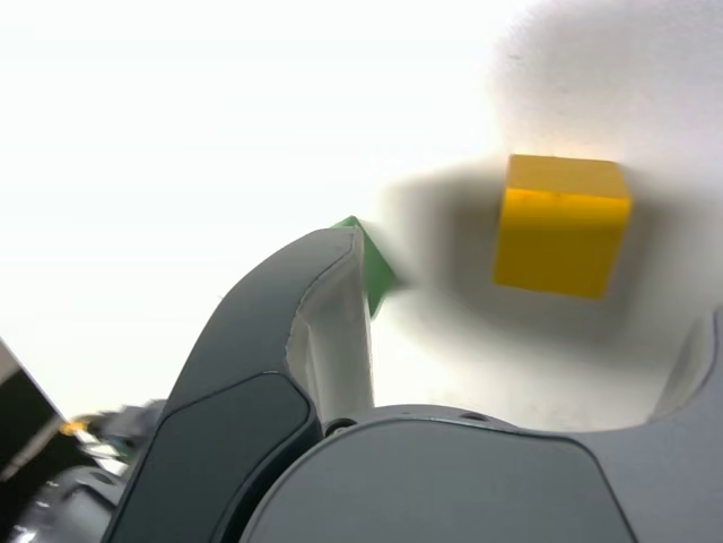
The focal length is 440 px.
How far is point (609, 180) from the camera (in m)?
0.153
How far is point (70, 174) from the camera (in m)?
0.266
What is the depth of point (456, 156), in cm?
19.0
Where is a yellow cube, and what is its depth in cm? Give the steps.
Pixel: (566, 208)
Opposite edges: (501, 216), (622, 233)
Apparent size = √((622 − 501)² + (233 − 216)²) = 122 px
Actual size ≈ 3.8 cm
Depth = focal length × actual size ÷ apparent size = 440 × 3.8 ÷ 122 = 13.7 cm
